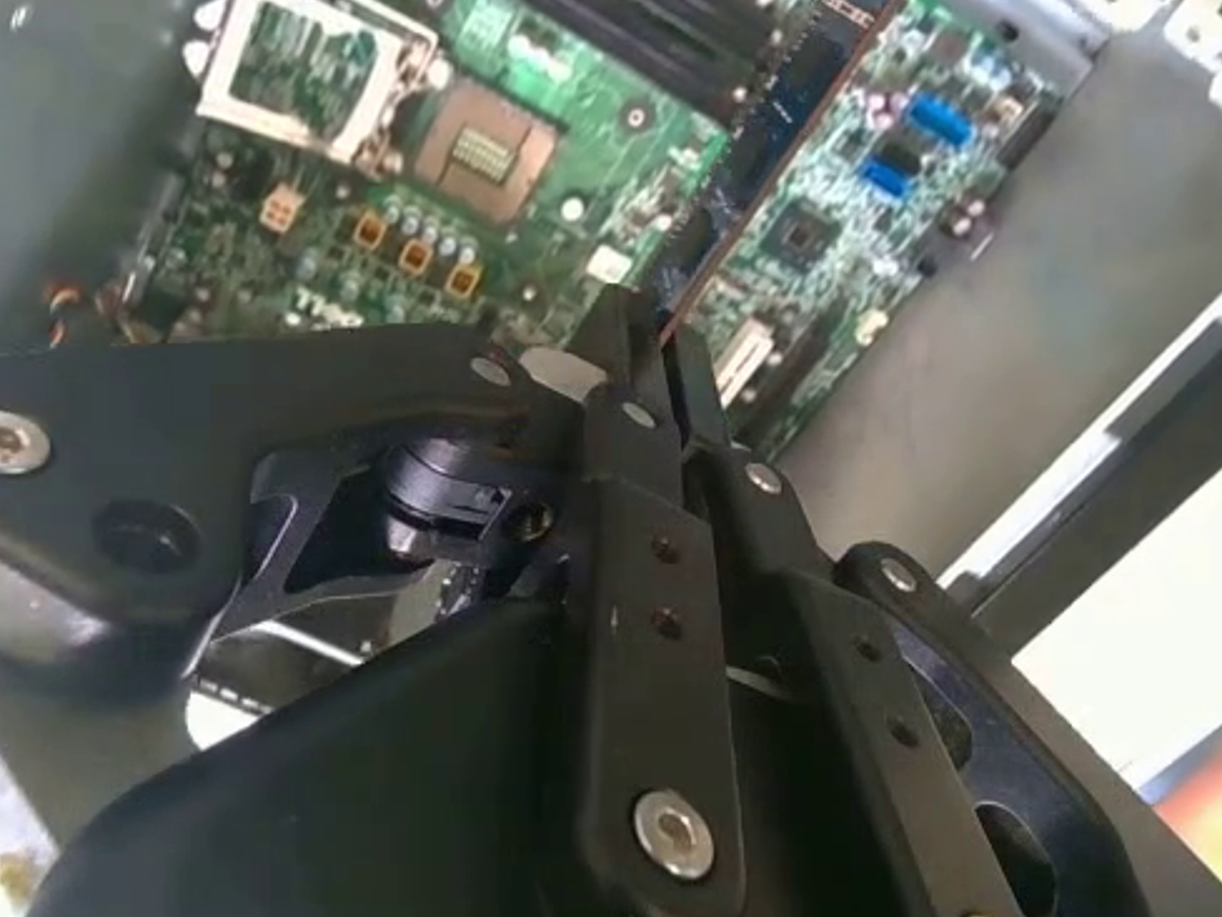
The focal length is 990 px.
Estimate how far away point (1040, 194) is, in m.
0.322
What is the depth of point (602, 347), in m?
0.149
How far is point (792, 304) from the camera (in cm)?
36.7
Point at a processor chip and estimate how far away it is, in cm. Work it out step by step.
Pixel: (487, 151)
Opposite edges: (433, 122), (537, 183)
Span in pixels = sqrt((537 - 433)**2 + (183 - 122)**2) = 121 px
Physical span ~ 4.0 cm
Depth = focal length * physical span / span in pixels = 990 * 4.0 / 121 = 32.7 cm
